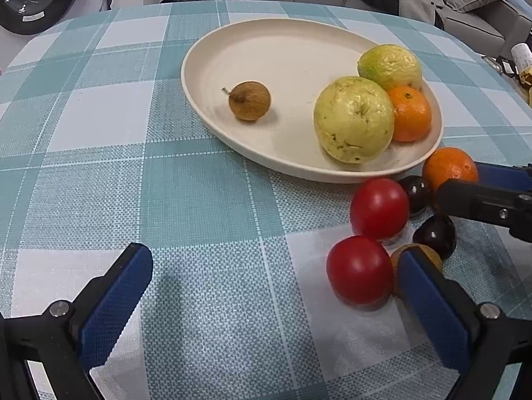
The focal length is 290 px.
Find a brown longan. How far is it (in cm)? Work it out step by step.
Position in the image: (249, 101)
Edge pixels: (231, 111), (268, 90)
Span in the image = sqrt((268 - 231)**2 + (111 - 90)**2) = 43 px
True span ~ 2.7 cm
Depth = focal length * true span / span in the image = 290 * 2.7 / 43 = 18.2 cm
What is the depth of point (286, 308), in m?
0.121
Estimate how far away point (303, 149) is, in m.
0.183
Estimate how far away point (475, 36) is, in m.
1.020
